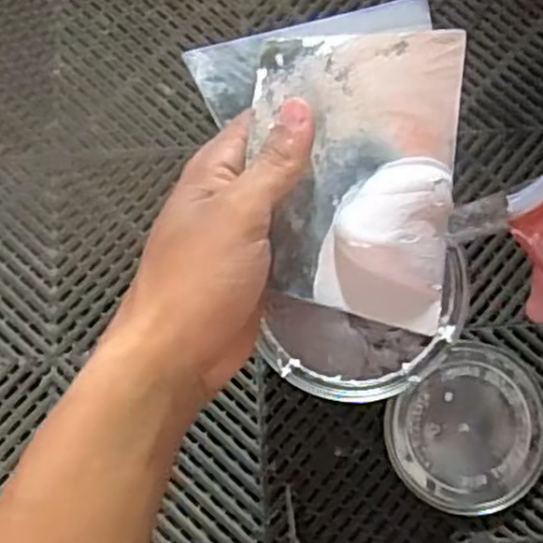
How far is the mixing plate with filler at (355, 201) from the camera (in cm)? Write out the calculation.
Endpoints: (365, 33), (365, 319)
True span ≈ 13.4 cm
Span in the image = 319 - 33 = 286 px
Focal length ≈ 720 px
Distance = focal length · true span / span in the image = 720 · 13.4 / 286 = 33.7 cm
